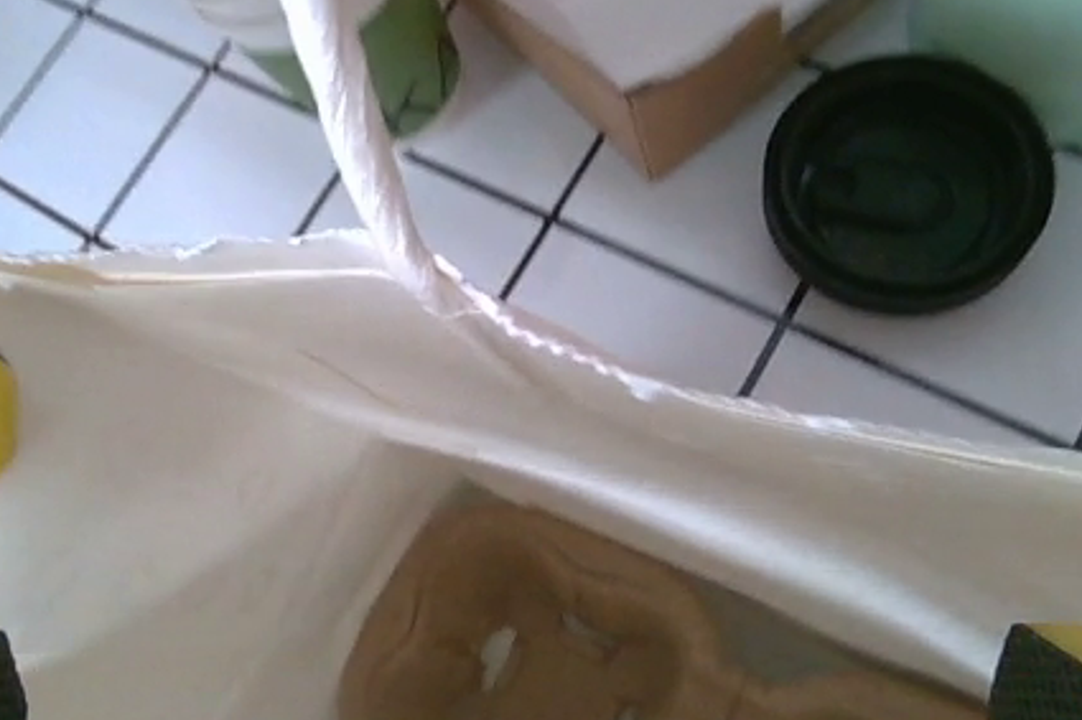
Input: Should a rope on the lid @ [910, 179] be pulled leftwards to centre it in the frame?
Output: Yes
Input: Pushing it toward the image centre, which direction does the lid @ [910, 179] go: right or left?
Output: Left
